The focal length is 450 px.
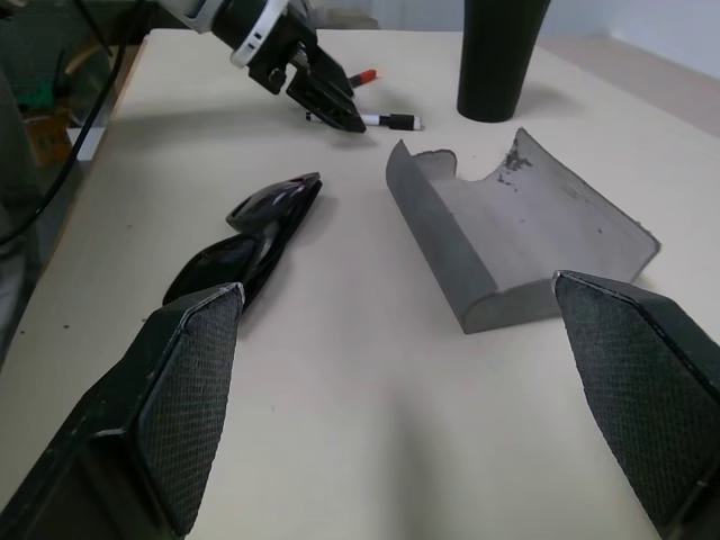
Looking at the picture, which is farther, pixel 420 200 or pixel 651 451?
pixel 420 200

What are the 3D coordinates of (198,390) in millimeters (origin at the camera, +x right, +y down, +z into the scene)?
(-27, 20, 74)

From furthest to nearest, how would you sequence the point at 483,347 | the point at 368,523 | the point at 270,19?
the point at 270,19 > the point at 483,347 > the point at 368,523

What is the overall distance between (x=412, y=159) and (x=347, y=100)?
5.89 inches

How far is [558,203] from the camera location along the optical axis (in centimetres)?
27.3

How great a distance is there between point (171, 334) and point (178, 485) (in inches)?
0.88

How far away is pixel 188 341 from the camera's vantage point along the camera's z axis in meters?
0.071

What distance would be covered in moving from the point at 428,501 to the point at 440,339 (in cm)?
8.7

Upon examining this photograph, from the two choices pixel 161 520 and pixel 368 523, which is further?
pixel 368 523

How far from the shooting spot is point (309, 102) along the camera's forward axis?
1.298 feet

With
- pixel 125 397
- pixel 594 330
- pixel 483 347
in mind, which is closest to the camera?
pixel 125 397

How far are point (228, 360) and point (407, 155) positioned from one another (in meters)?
0.231

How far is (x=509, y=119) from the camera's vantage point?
48.1 cm

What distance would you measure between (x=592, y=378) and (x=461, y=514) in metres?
0.113

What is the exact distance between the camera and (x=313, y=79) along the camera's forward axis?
0.383 m

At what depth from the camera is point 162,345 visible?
6.7cm

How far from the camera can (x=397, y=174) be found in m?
0.307

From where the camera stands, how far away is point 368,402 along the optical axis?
8.26 inches

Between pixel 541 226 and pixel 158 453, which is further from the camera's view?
pixel 541 226

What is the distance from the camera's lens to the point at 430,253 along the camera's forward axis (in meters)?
0.271

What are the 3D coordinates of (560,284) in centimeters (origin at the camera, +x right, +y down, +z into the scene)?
(4.7, 0.3, 10.2)

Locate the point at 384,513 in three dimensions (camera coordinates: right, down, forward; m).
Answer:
(0.011, 0.094, 0.172)

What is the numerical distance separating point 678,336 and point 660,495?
24 mm
